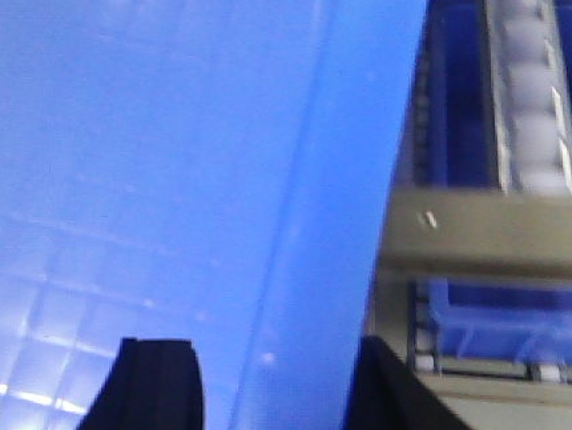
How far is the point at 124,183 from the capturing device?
26.2 centimetres

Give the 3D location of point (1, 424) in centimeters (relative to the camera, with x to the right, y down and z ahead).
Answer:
(-10.3, 7.6, 23.5)

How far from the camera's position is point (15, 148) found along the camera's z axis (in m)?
0.264

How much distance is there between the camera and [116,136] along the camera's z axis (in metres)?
0.268

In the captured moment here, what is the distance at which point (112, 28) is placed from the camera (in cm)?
28.4

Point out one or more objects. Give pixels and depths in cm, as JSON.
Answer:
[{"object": "grey frame bar", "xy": [538, 238], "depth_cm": 34.3}]

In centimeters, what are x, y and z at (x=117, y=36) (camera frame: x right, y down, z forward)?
(-7.4, -7.8, 28.3)

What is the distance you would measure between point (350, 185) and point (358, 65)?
0.033 metres

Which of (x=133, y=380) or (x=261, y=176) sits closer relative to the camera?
(x=133, y=380)

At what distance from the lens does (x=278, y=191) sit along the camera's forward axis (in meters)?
0.262

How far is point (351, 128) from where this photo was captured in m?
0.149

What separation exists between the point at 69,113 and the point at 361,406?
213 millimetres

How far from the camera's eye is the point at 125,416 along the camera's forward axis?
0.086 metres

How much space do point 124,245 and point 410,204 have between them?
0.153 meters

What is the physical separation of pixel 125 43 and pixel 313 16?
0.271 ft

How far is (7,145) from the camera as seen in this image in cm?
26.4

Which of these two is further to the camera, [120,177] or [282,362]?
[120,177]

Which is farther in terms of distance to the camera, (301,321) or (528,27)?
(528,27)
